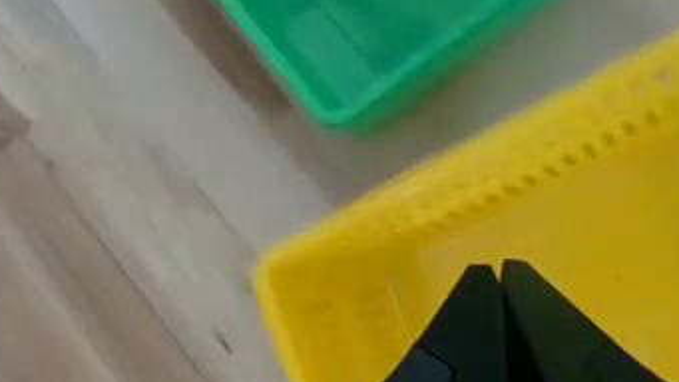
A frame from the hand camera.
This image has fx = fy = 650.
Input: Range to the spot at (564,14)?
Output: 30.2 cm.
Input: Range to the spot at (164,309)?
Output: 32.6 cm.
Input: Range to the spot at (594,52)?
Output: 29.8 cm.
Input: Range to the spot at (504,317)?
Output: 8.4 cm.
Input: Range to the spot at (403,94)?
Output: 22.9 cm.
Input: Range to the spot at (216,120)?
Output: 34.5 cm.
